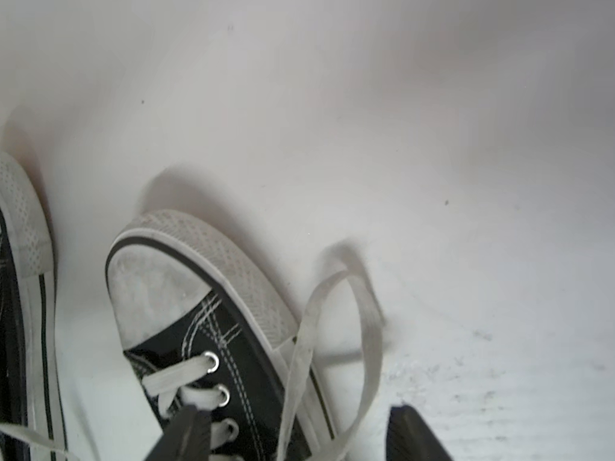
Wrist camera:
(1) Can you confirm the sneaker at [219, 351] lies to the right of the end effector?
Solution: No.
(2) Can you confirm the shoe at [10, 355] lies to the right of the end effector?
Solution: No.
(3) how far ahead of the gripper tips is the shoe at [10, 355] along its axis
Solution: 147 millimetres.
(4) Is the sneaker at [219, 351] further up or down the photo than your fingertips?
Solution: Up.
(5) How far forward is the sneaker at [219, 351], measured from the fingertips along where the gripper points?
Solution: 71 millimetres.
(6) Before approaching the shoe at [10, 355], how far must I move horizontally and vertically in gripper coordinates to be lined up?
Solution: Left by 199 millimetres / down by 135 millimetres.
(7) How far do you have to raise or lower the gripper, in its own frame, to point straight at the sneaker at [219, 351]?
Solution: Down by 51 millimetres.
